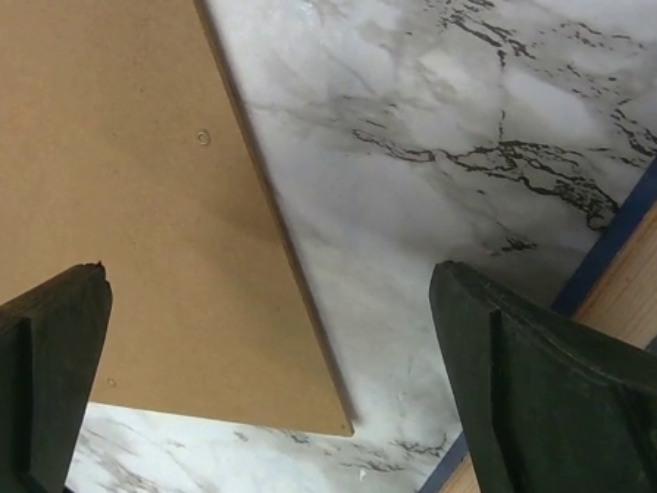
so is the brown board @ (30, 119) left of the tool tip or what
yes
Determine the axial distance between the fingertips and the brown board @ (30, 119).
69 mm or so.
